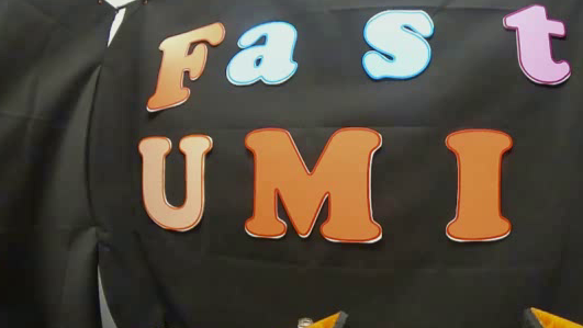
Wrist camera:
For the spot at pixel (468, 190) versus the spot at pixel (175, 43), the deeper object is the spot at pixel (175, 43).
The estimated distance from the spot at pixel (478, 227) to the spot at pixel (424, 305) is 26.3cm.
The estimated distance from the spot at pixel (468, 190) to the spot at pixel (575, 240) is 32.9cm.
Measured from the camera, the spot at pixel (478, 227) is 74.1cm away.
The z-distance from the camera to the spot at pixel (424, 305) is 76.3cm.
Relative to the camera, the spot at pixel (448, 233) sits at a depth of 76.3cm.
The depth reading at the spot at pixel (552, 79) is 71.5cm.
